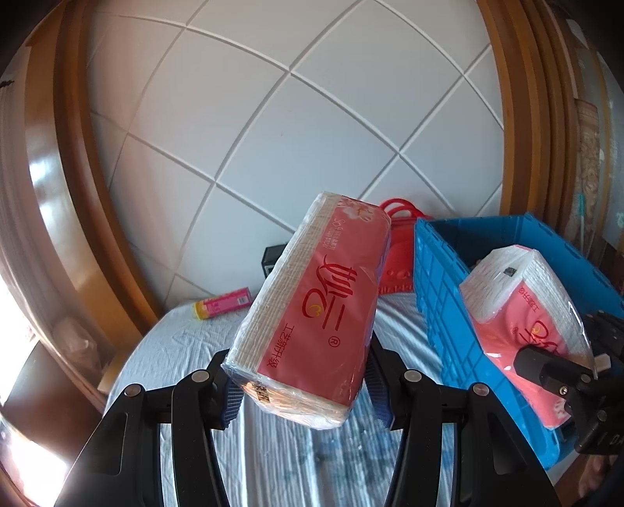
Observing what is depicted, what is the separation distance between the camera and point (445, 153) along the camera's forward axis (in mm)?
670

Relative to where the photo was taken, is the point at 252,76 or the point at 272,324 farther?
the point at 252,76

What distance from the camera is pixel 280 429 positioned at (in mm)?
456

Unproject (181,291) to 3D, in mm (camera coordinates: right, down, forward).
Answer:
(-552, 107, 948)

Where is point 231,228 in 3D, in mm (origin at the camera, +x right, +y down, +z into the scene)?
(-270, -133, 809)

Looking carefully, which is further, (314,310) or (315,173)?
(315,173)

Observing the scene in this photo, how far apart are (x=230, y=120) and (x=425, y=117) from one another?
627 millimetres

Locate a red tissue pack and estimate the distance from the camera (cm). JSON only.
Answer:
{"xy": [312, 316], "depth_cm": 8.4}

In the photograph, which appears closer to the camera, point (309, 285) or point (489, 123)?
point (309, 285)

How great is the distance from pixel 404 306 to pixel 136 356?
97.7 cm

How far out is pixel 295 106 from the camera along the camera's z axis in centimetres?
60.3

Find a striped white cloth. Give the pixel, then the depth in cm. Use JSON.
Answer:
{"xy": [304, 460], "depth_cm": 38.4}

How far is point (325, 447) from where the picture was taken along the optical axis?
0.405 m

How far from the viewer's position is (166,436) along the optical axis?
16.86 inches

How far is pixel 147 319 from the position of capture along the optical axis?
891 millimetres

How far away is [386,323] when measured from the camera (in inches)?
26.80

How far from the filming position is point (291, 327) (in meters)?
0.081

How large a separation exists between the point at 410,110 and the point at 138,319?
1352 mm

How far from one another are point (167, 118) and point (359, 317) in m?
0.860
